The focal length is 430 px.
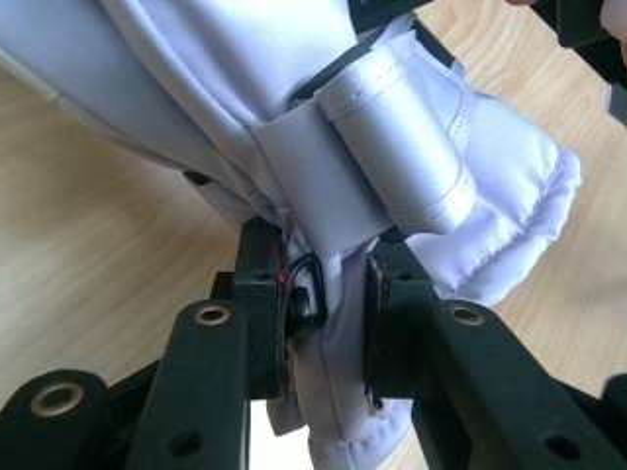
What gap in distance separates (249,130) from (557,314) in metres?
0.245

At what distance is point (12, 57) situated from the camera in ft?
0.253

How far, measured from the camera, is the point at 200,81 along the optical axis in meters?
0.075

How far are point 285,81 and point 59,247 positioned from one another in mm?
128

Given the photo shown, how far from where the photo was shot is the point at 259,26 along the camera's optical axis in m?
0.074

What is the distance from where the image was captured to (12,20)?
0.074 m

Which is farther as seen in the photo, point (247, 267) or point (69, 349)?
point (69, 349)

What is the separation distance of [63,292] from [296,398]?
10.6 centimetres

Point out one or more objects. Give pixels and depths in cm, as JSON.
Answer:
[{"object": "silvery strap", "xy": [392, 147], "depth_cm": 7.4}, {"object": "lilac cuff fabric", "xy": [330, 324], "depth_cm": 9.1}]

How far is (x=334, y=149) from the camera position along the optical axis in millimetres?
78

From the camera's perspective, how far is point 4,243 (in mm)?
150

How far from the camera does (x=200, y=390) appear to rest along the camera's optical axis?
5.5cm

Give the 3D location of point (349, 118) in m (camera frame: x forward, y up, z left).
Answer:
(0.073, 0.020, -0.006)

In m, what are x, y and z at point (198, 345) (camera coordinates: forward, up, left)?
(0.063, -0.017, 0.018)

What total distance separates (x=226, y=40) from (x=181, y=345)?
0.051m

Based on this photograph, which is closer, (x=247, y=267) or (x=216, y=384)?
(x=216, y=384)

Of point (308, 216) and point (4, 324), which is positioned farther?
point (4, 324)

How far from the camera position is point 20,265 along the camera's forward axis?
0.492 feet
